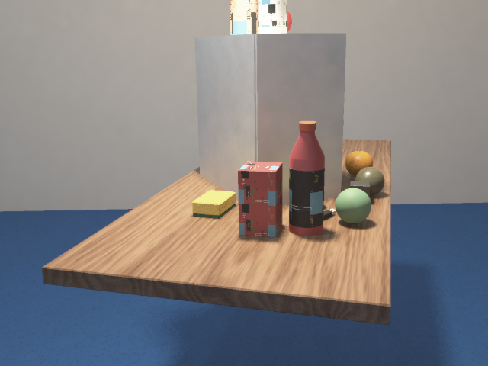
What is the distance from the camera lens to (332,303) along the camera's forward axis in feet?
2.278

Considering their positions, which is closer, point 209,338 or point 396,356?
point 396,356

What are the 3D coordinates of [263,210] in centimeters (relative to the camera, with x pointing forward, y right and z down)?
(90.9, 3.4, 4.9)

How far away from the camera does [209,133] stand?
4.188 ft

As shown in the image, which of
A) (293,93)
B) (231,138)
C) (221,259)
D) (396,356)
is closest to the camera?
(221,259)

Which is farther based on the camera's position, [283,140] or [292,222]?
[283,140]

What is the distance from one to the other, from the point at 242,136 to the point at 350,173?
366 millimetres

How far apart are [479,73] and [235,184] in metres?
2.854

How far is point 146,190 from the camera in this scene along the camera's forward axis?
141.79 inches

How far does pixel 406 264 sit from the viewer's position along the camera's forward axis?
104.56 inches

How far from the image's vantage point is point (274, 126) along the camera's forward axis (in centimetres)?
105.1

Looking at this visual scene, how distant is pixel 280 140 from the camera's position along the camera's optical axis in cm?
106.4

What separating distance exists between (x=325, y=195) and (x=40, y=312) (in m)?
1.596

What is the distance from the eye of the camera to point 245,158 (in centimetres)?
109.9

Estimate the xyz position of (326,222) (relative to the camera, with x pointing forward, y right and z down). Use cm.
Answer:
(99.2, 15.8, 7.5)

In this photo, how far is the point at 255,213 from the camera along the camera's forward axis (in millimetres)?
914

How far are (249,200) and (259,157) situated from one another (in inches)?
6.56
